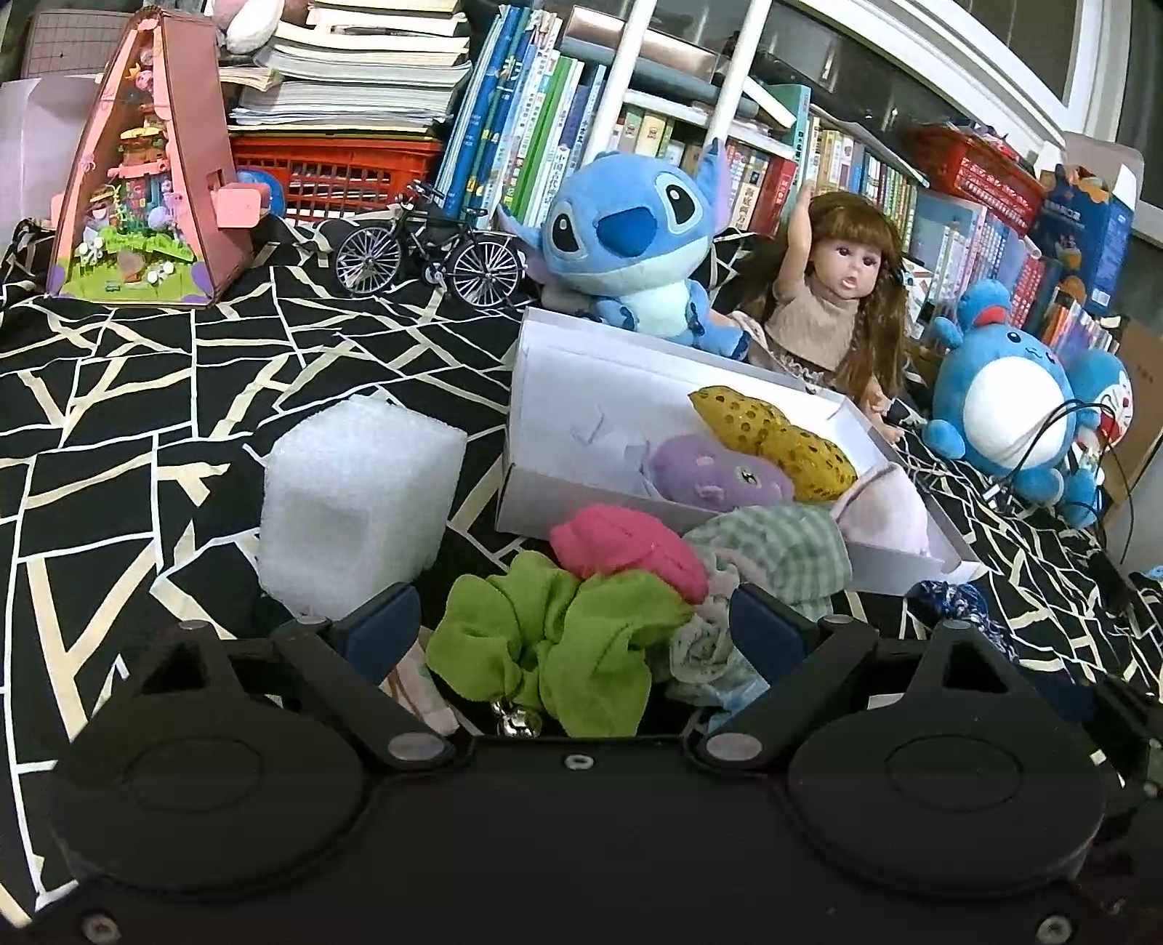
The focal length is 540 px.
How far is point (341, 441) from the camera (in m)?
0.157
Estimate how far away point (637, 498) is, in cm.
22.6
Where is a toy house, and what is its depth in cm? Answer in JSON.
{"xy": [151, 214], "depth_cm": 29.3}
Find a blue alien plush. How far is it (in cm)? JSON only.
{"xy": [627, 227], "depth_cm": 39.8}
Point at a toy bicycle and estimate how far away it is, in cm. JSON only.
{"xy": [466, 260], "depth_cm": 46.8}
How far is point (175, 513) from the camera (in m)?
0.182
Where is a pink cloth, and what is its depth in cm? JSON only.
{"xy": [603, 539], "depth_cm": 15.6}
